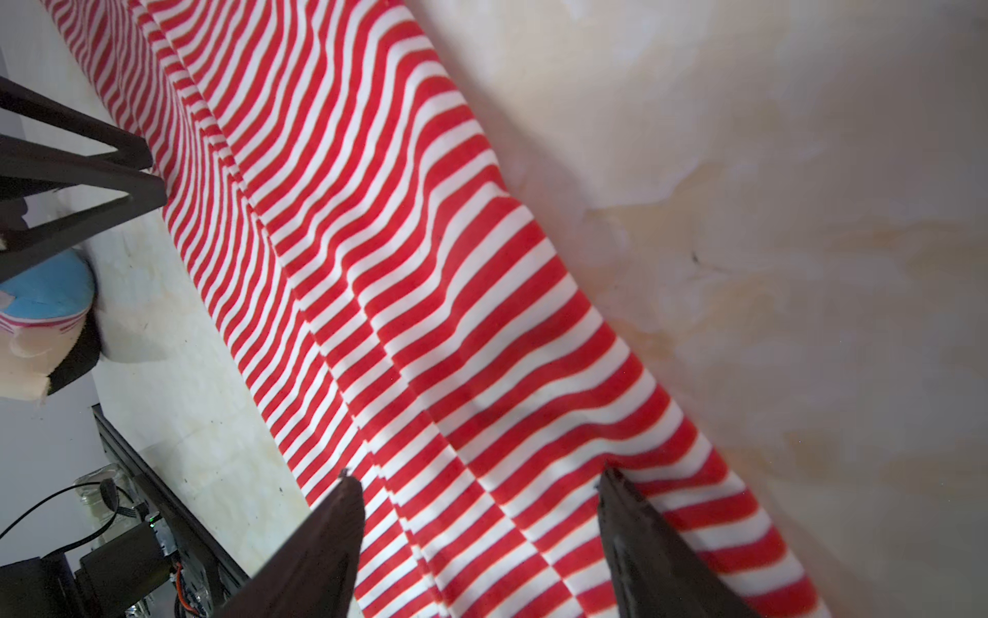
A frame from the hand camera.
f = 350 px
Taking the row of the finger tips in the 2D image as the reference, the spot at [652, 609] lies below it.
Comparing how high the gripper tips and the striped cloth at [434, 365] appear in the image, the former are lower.
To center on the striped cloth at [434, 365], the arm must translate left.
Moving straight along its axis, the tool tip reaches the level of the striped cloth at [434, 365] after 30 millimeters.
